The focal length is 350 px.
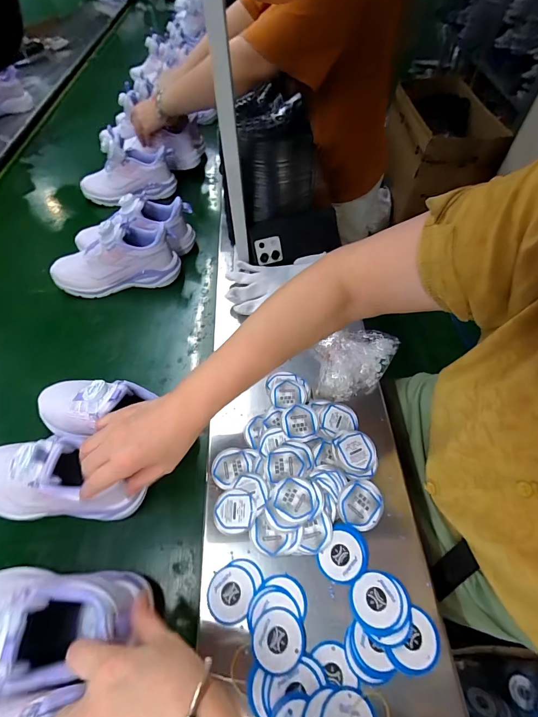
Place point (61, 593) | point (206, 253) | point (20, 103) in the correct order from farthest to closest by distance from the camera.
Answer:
1. point (20, 103)
2. point (206, 253)
3. point (61, 593)

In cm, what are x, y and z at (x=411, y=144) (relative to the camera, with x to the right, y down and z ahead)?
(62.8, -94.0, 146.3)

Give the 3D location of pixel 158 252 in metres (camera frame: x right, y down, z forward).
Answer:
(-0.189, -0.183, 0.593)

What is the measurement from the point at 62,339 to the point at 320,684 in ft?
1.879

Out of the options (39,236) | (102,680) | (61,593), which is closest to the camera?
(102,680)

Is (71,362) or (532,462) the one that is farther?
(71,362)

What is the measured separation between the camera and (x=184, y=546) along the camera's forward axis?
417 mm

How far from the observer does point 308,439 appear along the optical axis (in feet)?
1.415

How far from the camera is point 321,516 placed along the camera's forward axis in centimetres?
38.8

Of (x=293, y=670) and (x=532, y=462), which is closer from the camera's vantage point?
(x=532, y=462)

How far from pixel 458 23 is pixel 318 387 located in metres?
2.163

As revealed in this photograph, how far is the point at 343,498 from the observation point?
15.63 inches

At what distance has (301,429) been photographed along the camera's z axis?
17.15 inches

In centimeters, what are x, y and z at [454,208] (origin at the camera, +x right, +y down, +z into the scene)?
(13.7, -11.1, 24.7)

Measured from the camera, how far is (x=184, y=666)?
0.254 metres

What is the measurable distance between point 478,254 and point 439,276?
33mm

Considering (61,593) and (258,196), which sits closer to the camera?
(61,593)

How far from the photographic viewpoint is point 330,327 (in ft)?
1.193

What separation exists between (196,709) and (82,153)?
1.287 metres

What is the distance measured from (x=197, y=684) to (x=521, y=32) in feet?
5.951

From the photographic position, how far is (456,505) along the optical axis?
337 mm

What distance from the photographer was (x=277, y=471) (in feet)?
1.352

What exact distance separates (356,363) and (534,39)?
143.4 centimetres
